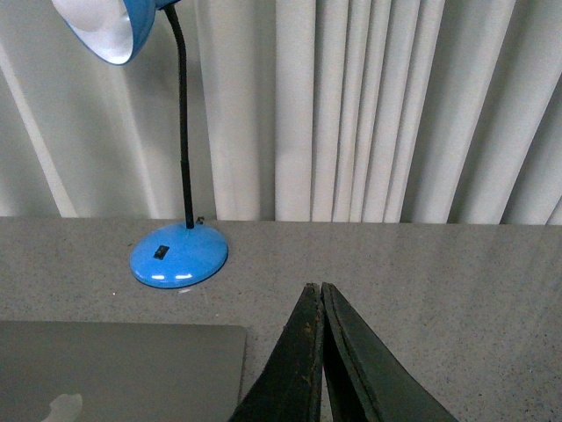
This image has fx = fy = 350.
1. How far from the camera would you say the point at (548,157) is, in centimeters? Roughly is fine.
54 centimeters
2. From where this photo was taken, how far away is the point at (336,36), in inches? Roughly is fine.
17 inches
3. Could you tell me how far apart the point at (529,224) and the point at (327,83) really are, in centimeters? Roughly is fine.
43 centimeters
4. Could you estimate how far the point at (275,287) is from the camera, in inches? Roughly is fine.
18 inches
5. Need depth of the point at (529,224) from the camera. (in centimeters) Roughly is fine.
60 centimeters
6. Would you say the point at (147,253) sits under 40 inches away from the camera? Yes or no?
yes
